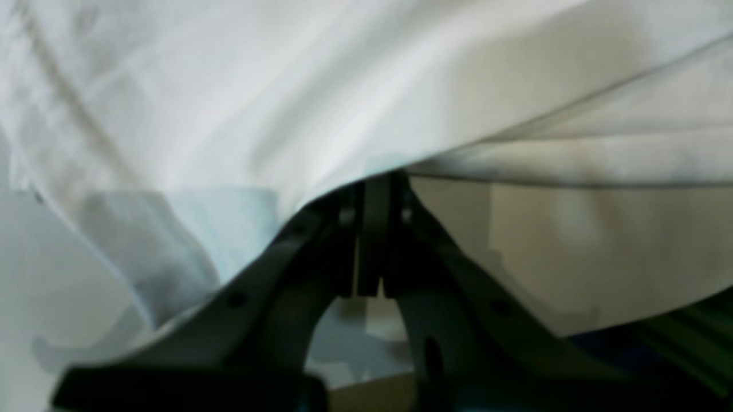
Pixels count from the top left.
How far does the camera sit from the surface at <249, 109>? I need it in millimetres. Looks like 116 mm.
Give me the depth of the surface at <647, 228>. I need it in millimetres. That's 147 mm.
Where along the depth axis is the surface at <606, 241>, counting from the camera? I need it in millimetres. Around 147 mm.
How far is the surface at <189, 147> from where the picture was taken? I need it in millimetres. Roughly 118 mm from the viewpoint.
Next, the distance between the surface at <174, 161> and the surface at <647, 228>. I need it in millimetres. They're about 210 mm apart.
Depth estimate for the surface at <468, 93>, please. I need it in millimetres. 122 mm from the camera.
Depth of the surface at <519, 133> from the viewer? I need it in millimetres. About 128 mm from the camera.
